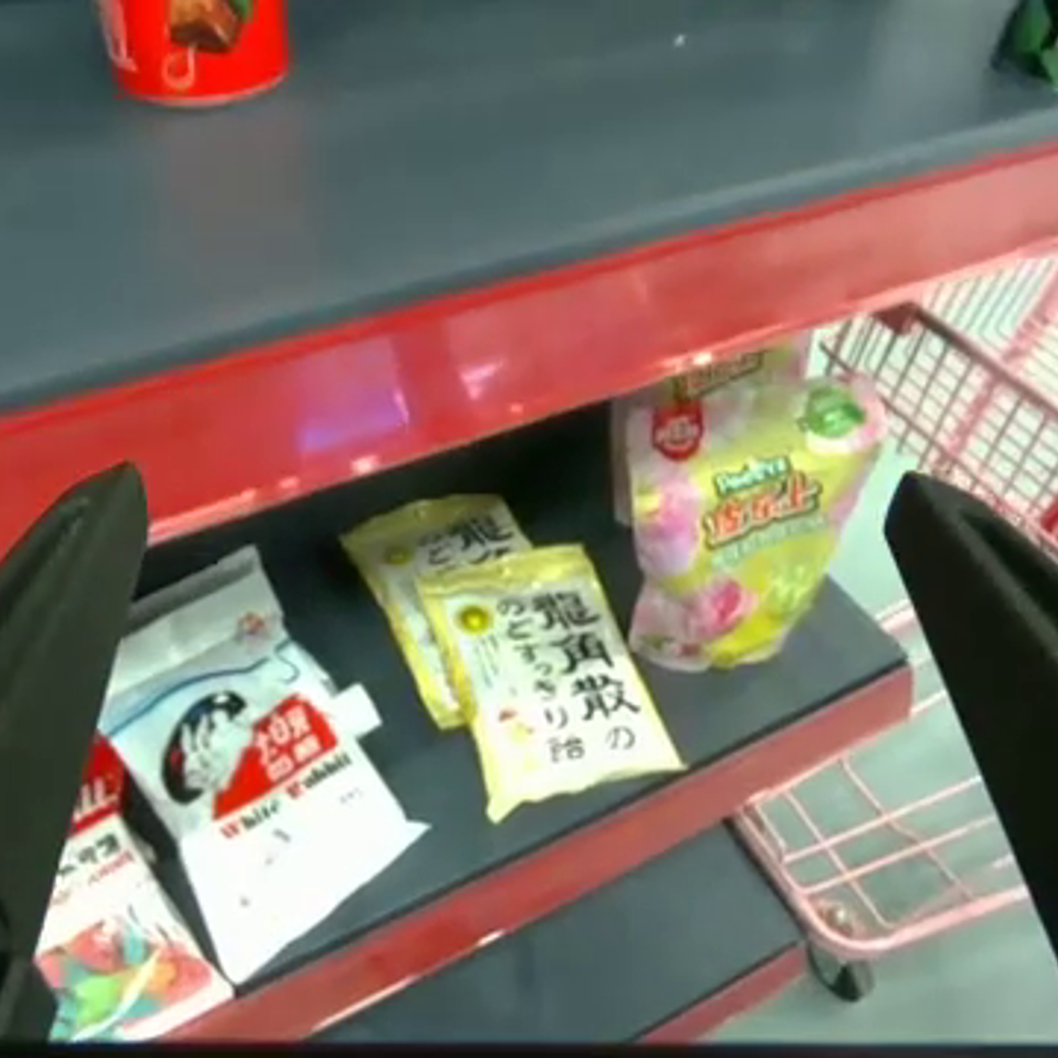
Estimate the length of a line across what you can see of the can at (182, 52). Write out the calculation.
Real size ≈ 6.4 cm
Opposite edges: (110, 52), (286, 52)
Size in the image = 286 − 110 = 176 px
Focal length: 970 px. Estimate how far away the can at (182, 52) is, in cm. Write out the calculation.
Depth = focal length × real size / size in the image = 970 × 6.4 / 176 = 35.3 cm
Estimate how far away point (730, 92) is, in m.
0.357
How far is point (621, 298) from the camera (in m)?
0.283
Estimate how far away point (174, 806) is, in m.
0.565
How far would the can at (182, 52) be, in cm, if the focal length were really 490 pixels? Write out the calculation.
Depth = focal length × real size / size in the image = 490 × 6.4 / 176 = 17.8 cm
